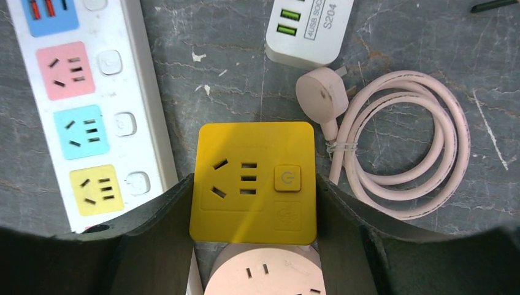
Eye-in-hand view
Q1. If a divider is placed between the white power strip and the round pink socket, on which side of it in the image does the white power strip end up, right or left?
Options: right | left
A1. left

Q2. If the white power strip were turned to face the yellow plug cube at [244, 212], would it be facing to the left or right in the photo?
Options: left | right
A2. right

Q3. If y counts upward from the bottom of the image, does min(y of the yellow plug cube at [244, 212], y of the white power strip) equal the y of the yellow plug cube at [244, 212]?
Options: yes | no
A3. yes

